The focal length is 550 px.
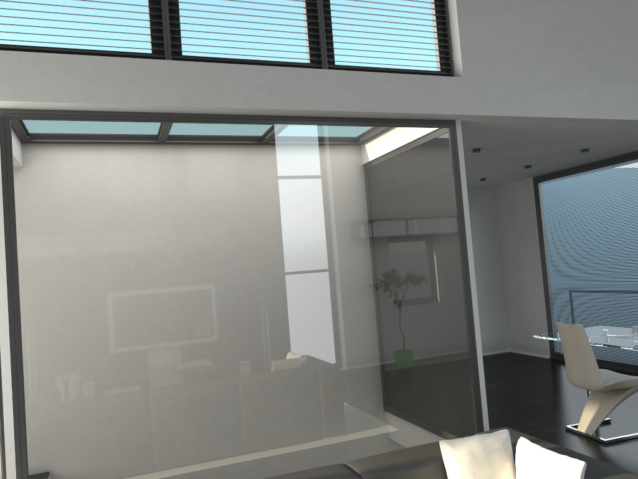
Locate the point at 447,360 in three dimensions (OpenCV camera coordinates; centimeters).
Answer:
(99, 94, 428)

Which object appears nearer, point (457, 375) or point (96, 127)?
point (96, 127)

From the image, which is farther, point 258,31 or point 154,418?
point 258,31

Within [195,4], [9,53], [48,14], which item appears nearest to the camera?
[9,53]

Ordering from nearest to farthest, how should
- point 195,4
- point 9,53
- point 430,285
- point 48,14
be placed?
point 9,53, point 48,14, point 195,4, point 430,285

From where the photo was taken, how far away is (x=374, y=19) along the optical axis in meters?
4.30

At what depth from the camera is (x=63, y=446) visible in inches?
130

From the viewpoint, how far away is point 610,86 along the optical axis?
490 cm

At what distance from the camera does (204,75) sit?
143 inches

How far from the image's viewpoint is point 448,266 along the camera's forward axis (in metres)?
4.35

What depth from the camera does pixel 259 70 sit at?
3.76 metres

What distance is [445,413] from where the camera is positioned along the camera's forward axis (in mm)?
4242

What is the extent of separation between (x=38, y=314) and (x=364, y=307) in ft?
7.06

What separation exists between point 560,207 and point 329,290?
5.19 metres

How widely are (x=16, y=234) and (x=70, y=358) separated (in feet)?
2.67

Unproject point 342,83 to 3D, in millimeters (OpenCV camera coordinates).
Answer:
(168, -1123, 3974)

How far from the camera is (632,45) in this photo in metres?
5.03

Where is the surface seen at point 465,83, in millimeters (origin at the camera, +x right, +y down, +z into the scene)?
(1156, -1225, 4354)

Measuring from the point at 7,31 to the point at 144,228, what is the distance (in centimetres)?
145

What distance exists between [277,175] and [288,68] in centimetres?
74

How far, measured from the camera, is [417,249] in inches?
168

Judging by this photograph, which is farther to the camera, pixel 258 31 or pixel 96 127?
pixel 258 31

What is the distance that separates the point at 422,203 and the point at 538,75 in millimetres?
1531
